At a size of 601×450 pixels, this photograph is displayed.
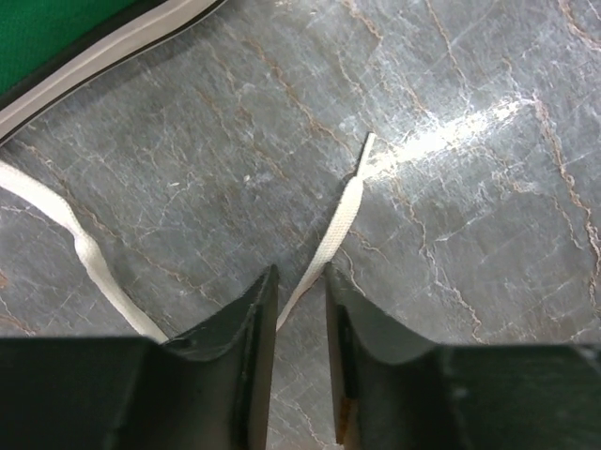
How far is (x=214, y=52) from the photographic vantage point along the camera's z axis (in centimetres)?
12.5

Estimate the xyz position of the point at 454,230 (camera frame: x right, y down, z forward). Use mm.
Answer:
(59, 1, 147)

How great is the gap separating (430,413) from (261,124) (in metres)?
0.12

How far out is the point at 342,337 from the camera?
0.286 feet

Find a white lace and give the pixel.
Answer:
[347, 211]

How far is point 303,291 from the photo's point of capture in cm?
15.5

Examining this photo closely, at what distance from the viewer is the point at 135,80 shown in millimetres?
128

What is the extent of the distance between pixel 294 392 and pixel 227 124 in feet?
0.41

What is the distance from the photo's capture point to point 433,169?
13.9 cm

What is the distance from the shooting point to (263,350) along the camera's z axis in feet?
0.30

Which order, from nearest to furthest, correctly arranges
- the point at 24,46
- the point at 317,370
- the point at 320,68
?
1. the point at 24,46
2. the point at 320,68
3. the point at 317,370

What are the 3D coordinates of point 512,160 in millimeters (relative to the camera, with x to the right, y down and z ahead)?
(78, -25, 138)

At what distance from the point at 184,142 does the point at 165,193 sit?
21 millimetres

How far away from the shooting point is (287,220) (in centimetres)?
14.5

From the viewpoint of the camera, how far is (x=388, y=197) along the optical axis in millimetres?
142

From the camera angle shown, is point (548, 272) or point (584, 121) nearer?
point (584, 121)

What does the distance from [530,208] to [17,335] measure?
0.737ft

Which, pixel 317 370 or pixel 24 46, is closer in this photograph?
pixel 24 46
